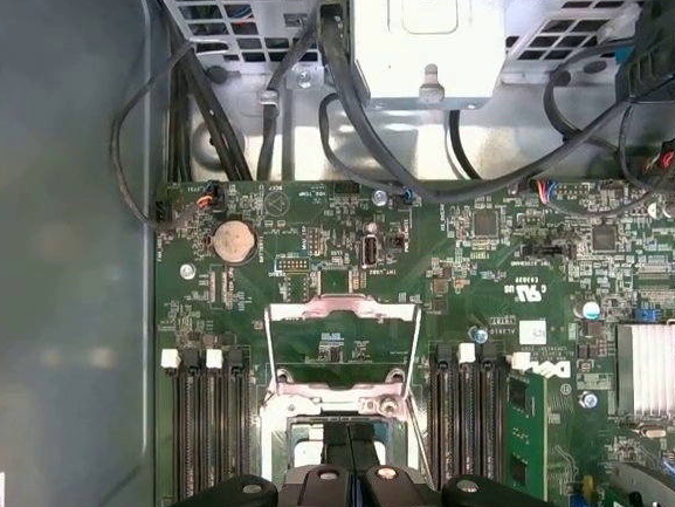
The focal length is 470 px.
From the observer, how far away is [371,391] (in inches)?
8.52

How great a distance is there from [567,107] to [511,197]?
2.50 inches

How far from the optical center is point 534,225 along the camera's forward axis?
0.755ft

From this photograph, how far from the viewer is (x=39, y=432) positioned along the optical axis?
0.136 meters

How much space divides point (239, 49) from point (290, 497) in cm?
19.8

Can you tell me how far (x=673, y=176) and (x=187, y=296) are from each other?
0.243 metres

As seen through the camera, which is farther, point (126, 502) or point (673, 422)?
point (673, 422)

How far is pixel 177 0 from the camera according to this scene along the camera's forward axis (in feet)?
0.601

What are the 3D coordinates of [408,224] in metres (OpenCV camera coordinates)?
(0.035, -0.014, 0.229)

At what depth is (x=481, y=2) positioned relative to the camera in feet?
0.496

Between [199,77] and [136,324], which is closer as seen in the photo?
[136,324]

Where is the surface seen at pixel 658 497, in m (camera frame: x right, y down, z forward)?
(0.121, 0.092, 0.176)

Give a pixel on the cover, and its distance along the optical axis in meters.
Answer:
[343, 313], 0.225 meters

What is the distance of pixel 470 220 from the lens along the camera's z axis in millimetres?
230

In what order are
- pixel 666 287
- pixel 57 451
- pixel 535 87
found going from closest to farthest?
1. pixel 57 451
2. pixel 666 287
3. pixel 535 87

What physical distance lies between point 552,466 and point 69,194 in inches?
9.49

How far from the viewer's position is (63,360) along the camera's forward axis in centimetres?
15.0

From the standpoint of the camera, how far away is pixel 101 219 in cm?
17.8
